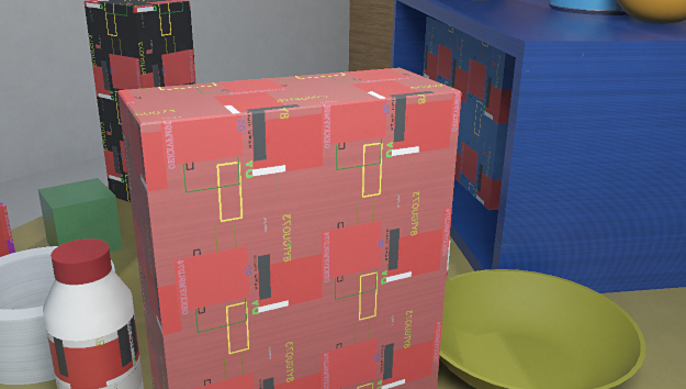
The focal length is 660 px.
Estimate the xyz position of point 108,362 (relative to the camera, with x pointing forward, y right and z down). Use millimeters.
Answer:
(372, -132, 94)

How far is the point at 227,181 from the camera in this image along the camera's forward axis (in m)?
0.29

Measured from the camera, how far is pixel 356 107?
301 mm

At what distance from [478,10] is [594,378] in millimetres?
350

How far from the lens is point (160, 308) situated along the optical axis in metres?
0.29

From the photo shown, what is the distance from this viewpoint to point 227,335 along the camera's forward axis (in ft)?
1.03

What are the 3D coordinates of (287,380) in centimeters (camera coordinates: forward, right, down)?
(34.0, -2.9, 9.6)

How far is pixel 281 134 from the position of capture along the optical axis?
290mm

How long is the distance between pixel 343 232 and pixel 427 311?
8.0cm

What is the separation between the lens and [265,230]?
0.30 metres

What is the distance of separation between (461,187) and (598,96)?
10.30 inches

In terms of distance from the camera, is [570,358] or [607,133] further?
[607,133]

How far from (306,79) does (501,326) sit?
0.819ft

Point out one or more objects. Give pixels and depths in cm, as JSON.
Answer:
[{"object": "box", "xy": [291, 255], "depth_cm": 31.4}, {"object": "block", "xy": [80, 213], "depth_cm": 56.7}, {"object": "bowl", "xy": [537, 337], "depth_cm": 46.9}, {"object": "bottle", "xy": [92, 339], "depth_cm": 36.3}]

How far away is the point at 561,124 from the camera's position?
47.2cm

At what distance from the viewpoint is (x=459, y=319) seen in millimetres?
474

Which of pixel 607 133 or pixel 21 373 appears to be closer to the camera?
pixel 21 373
